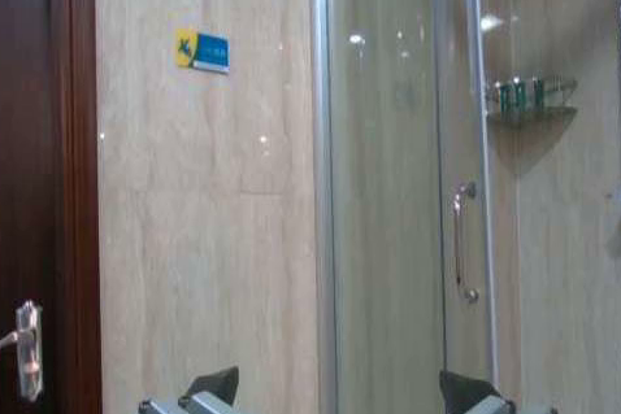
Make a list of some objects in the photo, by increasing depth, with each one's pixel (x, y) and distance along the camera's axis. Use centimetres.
blue and yellow sign: [194, 49], 92.9 cm
glass corner shelf: [519, 103], 142.7 cm
small green bottle: [520, 87], 142.8 cm
small green bottle: [504, 90], 144.0 cm

